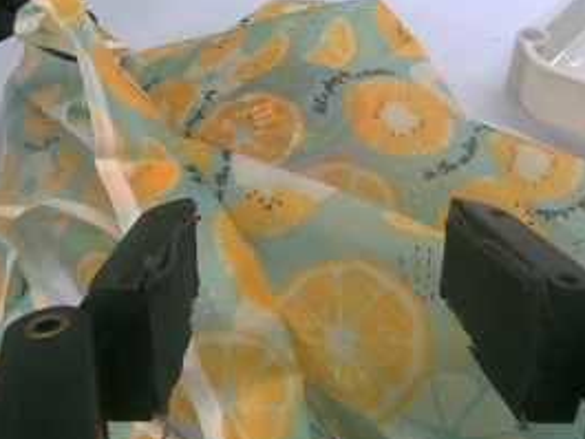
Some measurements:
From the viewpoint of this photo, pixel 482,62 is 316 mm away.
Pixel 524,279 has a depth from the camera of 76 mm.
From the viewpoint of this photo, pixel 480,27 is 339 mm away.
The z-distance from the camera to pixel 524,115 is 281 mm.
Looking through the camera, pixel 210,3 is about 414 mm away.
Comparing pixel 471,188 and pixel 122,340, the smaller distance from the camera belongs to pixel 122,340.
